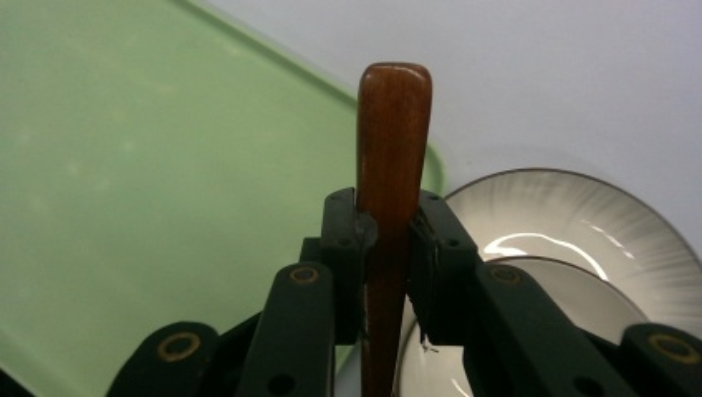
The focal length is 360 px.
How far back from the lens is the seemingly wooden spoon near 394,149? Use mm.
83 mm, roughly.
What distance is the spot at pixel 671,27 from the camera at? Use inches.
Close to 9.5 in.
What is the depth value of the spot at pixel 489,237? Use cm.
Maybe 21.9 cm.
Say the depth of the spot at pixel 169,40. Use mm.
Estimated at 259 mm.
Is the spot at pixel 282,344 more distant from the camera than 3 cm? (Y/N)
Y
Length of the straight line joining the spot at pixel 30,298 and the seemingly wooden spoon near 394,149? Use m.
Straight line: 0.287 m.
